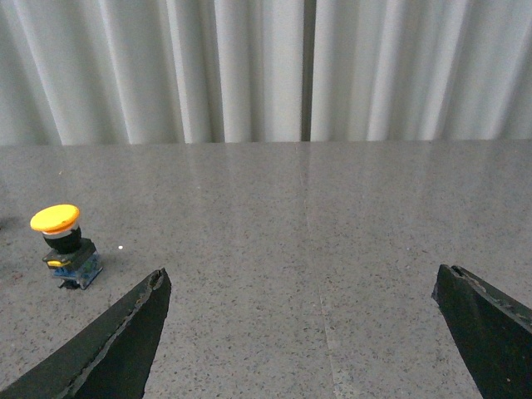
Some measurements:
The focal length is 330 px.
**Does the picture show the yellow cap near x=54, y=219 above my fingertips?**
Yes.

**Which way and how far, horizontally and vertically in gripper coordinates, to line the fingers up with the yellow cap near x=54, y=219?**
Go 19.4 cm left and 8.6 cm down.

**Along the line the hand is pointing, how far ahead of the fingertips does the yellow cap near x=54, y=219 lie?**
About 16.5 cm along the axis.

